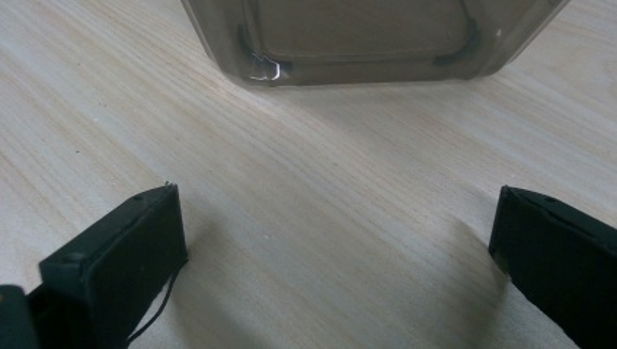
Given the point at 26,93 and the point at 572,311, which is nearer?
the point at 572,311

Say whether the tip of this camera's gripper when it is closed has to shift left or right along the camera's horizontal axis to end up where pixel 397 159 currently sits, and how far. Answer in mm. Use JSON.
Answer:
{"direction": "right", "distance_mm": 23}

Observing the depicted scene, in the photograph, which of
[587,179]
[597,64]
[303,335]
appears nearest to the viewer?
[303,335]

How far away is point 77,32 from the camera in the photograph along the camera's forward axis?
14.3 cm

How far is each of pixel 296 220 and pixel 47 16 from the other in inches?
6.09

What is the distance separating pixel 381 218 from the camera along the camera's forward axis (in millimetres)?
103

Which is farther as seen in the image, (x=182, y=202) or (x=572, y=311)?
(x=182, y=202)

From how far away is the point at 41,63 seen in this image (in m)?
0.134

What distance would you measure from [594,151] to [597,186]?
0.57 inches

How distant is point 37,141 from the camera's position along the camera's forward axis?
0.117m

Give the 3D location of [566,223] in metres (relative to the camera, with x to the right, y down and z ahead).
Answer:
(0.053, 0.010, 0.064)

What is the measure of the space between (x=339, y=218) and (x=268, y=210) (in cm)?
2.4

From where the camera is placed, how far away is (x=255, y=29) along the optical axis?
13.6 cm

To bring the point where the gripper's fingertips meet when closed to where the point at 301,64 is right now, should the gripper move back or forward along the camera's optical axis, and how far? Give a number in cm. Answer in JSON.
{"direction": "forward", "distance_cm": 1.8}

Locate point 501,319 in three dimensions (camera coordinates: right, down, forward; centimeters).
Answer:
(5.5, 4.1, 9.0)

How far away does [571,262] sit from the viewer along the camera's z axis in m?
0.062

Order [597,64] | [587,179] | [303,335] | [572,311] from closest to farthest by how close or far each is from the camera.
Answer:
1. [572,311]
2. [303,335]
3. [587,179]
4. [597,64]

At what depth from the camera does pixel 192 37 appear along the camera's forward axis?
141mm

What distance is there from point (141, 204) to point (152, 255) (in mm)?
12

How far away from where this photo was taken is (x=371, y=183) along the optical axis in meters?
0.109

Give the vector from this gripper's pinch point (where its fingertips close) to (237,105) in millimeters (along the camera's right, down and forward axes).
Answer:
(-36, -33, 11)

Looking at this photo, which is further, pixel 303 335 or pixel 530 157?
pixel 530 157

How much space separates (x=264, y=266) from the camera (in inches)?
3.80

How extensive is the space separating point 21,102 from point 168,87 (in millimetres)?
58

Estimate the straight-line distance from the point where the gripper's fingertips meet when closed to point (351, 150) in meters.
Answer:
0.017

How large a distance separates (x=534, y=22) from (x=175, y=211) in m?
0.170

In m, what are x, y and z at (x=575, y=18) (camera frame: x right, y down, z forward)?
(0.123, -0.072, 0.145)
